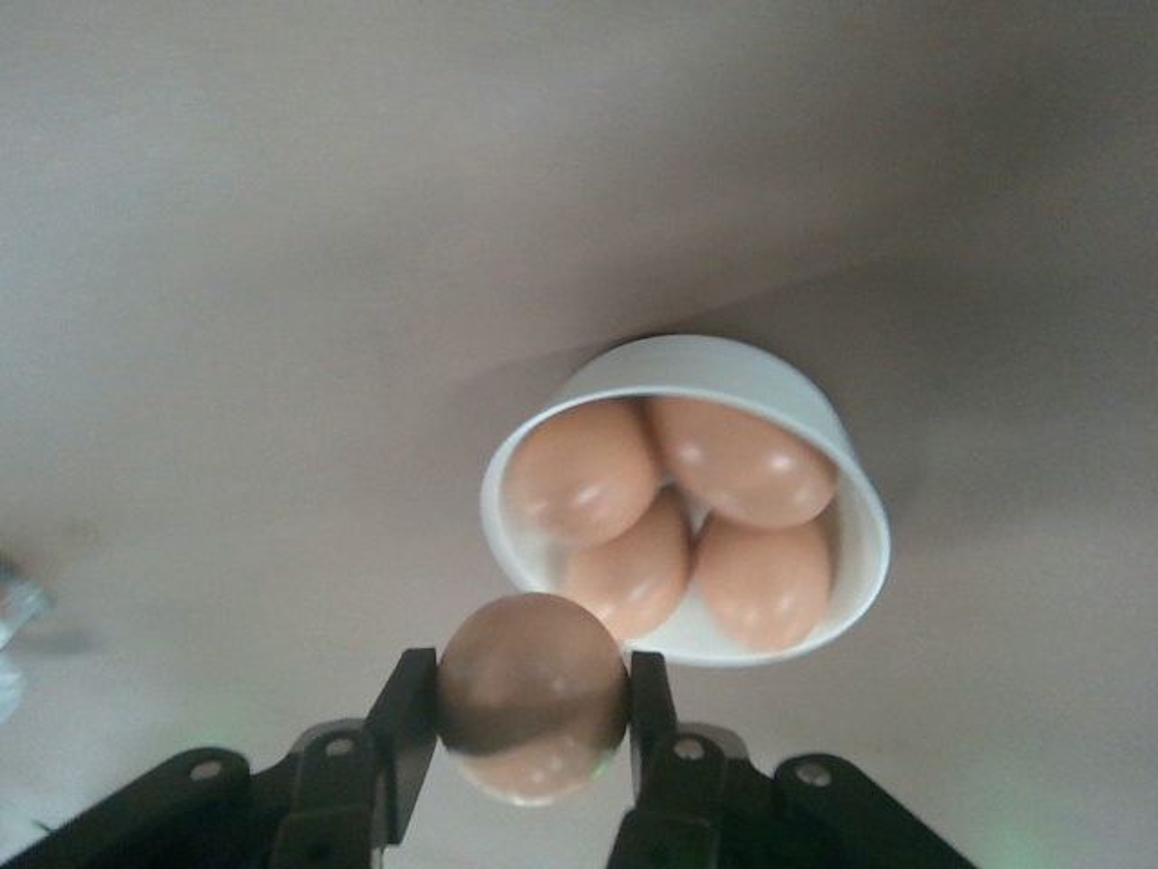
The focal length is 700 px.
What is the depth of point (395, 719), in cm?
12.8
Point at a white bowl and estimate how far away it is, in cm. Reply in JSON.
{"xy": [722, 355], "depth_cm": 18.9}
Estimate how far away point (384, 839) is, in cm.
11.8
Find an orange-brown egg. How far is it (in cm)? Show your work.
Location: (531, 696)
Edges: (461, 767), (602, 626)
Apparent span = sqrt((602 - 461)^2 + (767 - 626)^2) = 199 px
True span: about 4.0 cm
Distance from the camera = focal length * true span / apparent span = 700 * 4.0 / 199 = 14.1 cm
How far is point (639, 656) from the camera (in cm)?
15.1
